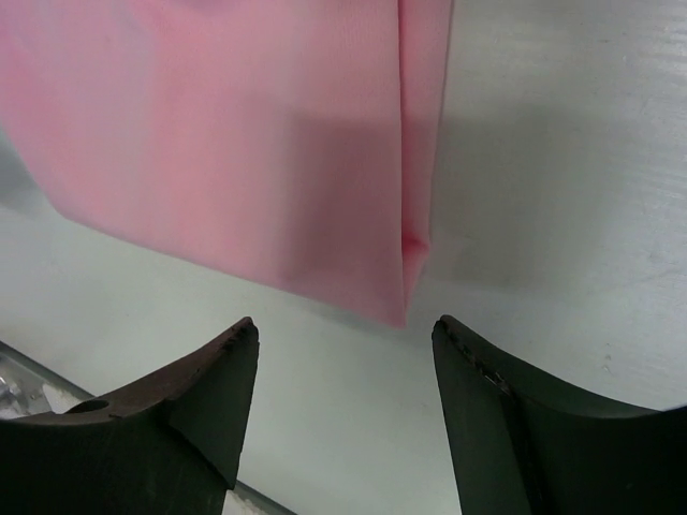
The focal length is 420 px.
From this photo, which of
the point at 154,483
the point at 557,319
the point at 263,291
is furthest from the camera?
the point at 263,291

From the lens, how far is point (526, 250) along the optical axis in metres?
0.145

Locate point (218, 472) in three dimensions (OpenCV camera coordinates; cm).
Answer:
(-3.2, 5.2, 10.2)

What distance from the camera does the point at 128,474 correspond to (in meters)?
0.061

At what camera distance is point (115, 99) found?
193 mm

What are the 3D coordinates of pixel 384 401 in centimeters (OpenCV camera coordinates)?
(1.8, 7.2, 21.6)

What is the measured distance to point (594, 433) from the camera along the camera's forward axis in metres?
0.052

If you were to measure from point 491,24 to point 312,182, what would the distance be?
8.0 cm

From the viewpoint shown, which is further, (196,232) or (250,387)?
(196,232)

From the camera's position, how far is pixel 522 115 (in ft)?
0.412

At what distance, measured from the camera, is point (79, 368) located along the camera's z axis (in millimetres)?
393

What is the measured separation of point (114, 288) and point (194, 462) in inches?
9.52

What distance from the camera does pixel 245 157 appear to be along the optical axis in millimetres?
174

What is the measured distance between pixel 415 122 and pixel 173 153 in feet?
0.376

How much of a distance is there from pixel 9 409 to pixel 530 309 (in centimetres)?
60.6

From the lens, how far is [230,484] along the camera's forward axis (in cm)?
11.1

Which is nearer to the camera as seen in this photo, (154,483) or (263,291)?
(154,483)

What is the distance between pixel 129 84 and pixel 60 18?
0.039m

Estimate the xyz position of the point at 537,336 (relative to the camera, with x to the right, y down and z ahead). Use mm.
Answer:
(71, 29, 158)

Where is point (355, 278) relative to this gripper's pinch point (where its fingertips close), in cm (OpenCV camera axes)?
(0.5, -1.6, 2.3)

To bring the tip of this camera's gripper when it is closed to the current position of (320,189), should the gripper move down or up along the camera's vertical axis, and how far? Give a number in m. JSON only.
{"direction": "up", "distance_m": 0.051}

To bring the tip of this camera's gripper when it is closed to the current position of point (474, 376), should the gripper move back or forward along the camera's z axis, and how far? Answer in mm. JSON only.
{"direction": "back", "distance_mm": 49}

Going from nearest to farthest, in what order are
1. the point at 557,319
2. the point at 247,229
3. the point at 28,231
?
1. the point at 557,319
2. the point at 247,229
3. the point at 28,231

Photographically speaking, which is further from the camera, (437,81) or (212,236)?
(212,236)

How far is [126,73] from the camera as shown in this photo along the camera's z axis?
7.21 inches

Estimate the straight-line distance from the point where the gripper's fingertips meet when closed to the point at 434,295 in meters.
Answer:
0.044

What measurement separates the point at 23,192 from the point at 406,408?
0.289 m
